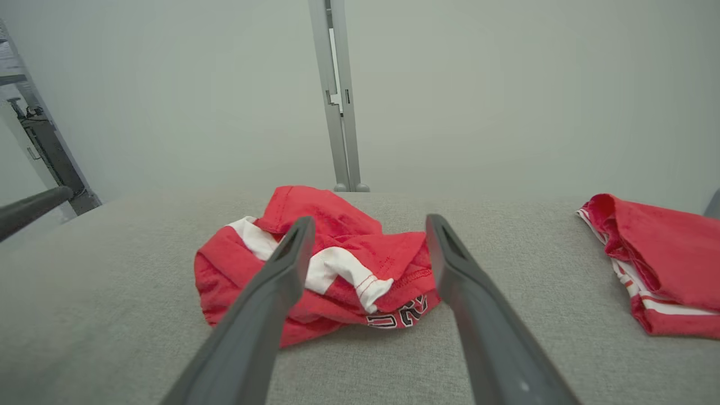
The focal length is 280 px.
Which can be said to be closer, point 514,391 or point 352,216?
point 514,391

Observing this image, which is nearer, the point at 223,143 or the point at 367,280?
the point at 367,280

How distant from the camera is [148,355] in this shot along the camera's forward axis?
0.233 meters

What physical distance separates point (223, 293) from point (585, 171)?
83.7 cm

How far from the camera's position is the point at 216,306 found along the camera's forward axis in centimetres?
23.1

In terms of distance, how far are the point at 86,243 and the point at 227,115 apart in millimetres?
505

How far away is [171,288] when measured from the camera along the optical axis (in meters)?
0.300

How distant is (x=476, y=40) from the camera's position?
605 mm

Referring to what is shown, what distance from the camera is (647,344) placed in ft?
0.661

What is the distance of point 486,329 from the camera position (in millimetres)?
65

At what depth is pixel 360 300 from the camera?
0.610 ft

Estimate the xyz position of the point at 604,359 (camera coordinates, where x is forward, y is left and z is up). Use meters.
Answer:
(0.195, -0.178, -0.115)

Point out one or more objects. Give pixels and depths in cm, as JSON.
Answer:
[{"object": "garment", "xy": [332, 264], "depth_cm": 20.4}, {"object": "folded jersey", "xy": [664, 264], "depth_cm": 23.4}]

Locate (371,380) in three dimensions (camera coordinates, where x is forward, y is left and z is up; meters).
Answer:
(0.200, -0.008, -0.130)

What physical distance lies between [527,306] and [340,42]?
2.173ft

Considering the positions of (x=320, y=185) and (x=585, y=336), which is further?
(x=320, y=185)

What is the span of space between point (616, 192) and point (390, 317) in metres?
0.809

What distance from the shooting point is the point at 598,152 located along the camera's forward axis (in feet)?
2.172
